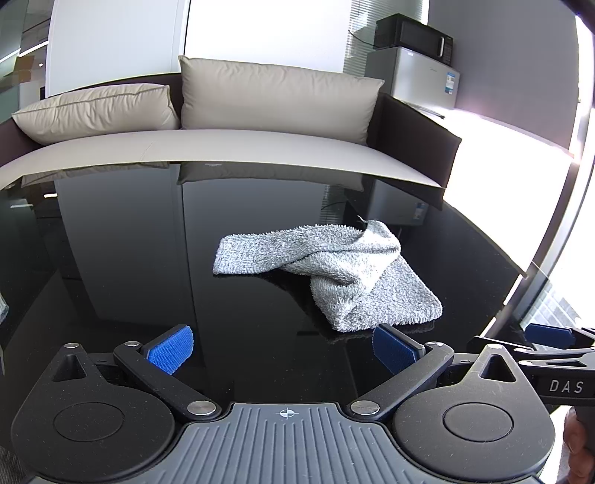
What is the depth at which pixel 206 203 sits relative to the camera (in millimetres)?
402

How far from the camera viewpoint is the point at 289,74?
1076 mm

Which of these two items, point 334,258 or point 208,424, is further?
point 334,258

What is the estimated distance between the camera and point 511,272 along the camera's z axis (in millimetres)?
353

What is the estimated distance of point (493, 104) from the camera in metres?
0.925

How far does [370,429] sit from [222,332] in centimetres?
18.1

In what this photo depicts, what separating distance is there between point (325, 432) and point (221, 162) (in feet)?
1.981

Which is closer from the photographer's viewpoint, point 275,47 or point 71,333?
point 71,333

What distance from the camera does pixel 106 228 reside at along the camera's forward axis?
0.324 metres

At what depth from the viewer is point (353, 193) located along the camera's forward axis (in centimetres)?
50.2

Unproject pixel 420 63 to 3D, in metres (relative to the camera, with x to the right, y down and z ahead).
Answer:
(0.726, -1.047, 1.093)

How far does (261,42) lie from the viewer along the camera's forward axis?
1163 millimetres

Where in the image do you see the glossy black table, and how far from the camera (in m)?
(149, 261), 0.280 m

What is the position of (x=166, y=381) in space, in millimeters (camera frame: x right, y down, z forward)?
(-36, 37, 69)

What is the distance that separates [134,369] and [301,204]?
15.12 inches

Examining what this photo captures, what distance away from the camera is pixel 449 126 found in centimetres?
128.2

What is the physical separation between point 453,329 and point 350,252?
139mm

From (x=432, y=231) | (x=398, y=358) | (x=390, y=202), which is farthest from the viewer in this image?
(x=390, y=202)

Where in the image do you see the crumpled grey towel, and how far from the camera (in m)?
[331,272], 0.228 m
